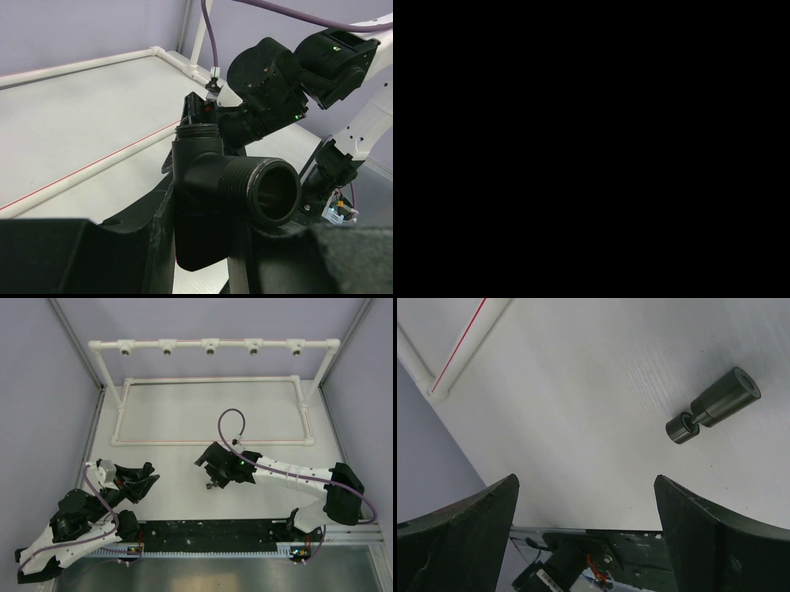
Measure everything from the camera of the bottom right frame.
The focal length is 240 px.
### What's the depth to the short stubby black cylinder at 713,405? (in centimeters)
Estimated at 17.3 cm.

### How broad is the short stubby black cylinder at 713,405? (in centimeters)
The short stubby black cylinder at 713,405: about 2.5 cm.

